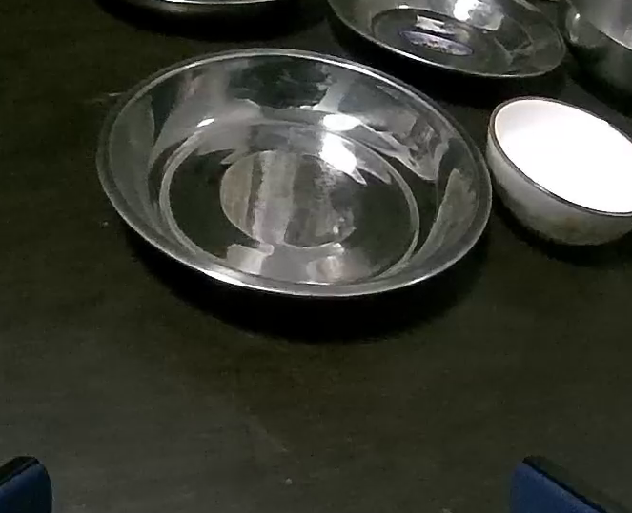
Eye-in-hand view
Q1. Which is further into the scene, the point at (22, 246) or the point at (77, 46)?
A1. The point at (77, 46)

Q2. Which is nearest the camera out of the point at (25, 143) and the point at (178, 296)?
A2. The point at (178, 296)

Q3. What is the distance between the camera and the point at (600, 213), in inches?
A3. 11.0 inches

Q4. Check whether the distance from the camera to the point at (99, 474) is below 20 inches. (Y/N)
A4. Y

Q5. Estimate the distance from the camera to the point at (126, 366). [inches]
A5. 9.7 inches

Q6. Length of the straight line joining the point at (77, 46) and the point at (99, 474), in inches?
A6. 10.5 inches

Q7. For the log: distance between the point at (600, 213) and the point at (25, 143), in inches?
A7. 10.4 inches

